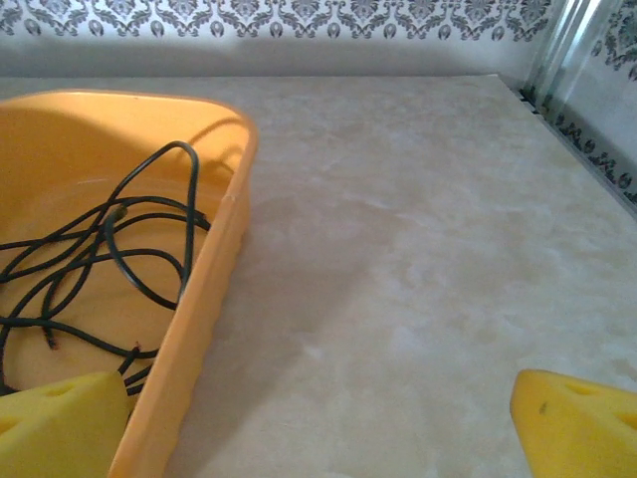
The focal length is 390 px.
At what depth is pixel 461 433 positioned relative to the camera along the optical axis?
0.169 m

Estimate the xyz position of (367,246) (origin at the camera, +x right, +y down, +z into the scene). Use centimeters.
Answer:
(3.1, 0.2, 24.6)

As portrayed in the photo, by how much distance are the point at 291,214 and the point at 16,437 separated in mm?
210

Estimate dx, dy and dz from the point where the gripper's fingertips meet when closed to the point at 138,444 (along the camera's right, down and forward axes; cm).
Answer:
(-5.0, 2.0, 1.3)

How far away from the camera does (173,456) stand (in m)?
0.155

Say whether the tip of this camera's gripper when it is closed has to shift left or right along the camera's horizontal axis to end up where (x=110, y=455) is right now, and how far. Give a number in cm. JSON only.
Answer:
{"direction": "left", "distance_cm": 4.7}

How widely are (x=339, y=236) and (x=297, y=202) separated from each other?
1.71 inches

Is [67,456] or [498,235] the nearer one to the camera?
[67,456]

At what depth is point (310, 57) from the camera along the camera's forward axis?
1.384ft

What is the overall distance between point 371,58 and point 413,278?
11.79 inches

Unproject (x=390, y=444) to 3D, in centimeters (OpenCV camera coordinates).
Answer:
(3.0, 8.5, 16.4)

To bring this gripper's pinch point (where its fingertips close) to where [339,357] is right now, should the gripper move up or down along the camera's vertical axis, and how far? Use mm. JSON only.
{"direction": "down", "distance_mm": 20}

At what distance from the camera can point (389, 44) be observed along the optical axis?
419 mm

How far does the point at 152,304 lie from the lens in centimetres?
20.3

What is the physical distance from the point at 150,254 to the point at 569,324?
0.764 ft

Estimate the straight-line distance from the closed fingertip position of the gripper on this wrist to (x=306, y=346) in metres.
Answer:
0.104

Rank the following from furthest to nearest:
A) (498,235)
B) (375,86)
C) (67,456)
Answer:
(375,86) → (498,235) → (67,456)

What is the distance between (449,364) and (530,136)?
25.6 centimetres

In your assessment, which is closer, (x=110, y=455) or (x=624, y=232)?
(x=110, y=455)

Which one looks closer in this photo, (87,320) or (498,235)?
(87,320)

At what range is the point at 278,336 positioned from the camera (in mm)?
199

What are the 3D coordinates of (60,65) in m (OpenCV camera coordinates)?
(-0.270, -0.186, 0.404)

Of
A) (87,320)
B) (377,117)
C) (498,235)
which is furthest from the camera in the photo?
(377,117)

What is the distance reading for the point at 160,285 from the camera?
21.2 cm

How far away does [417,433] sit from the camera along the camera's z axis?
16.8 cm

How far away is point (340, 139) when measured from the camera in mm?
332

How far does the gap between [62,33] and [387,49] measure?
1.090 feet
